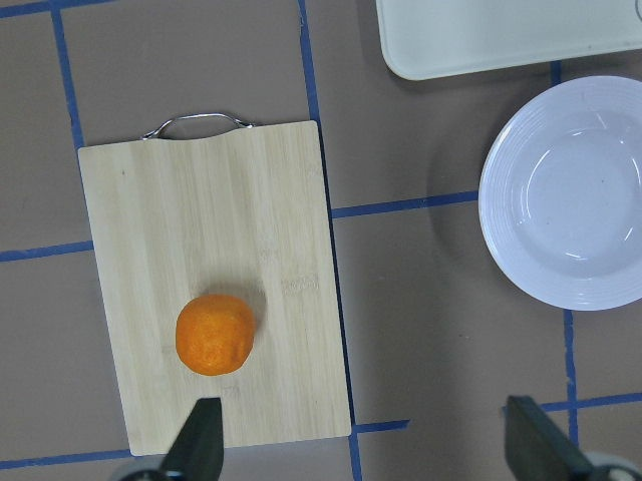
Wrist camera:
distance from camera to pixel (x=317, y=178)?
473mm
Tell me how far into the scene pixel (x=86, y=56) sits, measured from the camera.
457mm
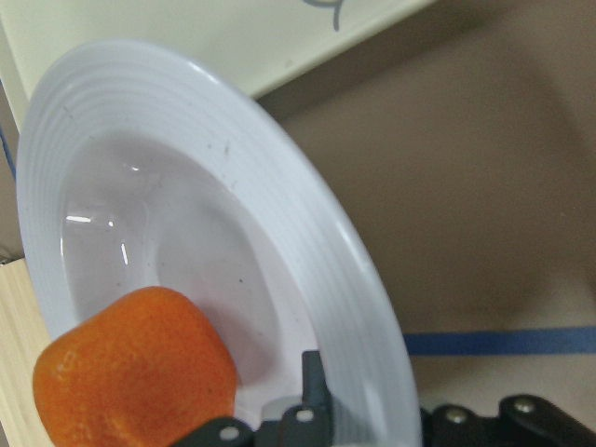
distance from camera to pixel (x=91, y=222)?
200mm
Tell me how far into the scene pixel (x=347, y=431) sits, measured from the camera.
117mm
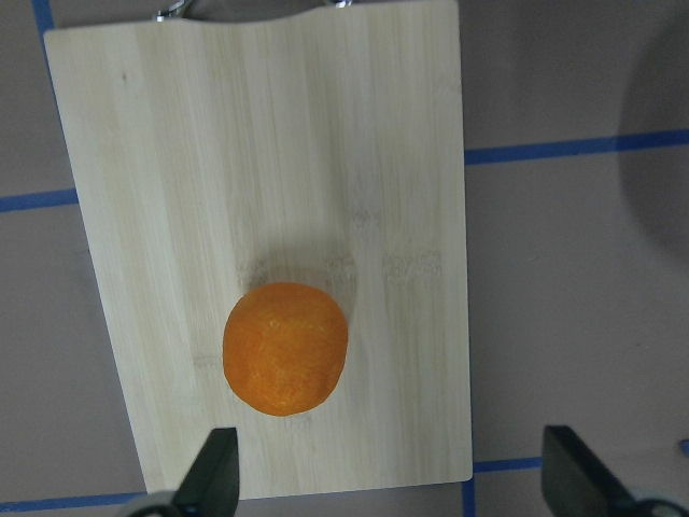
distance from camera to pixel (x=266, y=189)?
307mm
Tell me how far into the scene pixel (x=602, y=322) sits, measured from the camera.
358mm
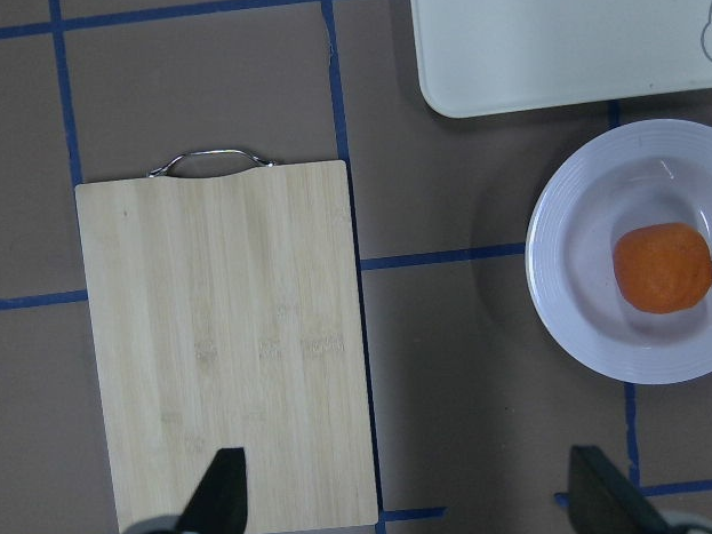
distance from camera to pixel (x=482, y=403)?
503mm
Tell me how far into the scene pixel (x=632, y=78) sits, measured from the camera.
443mm
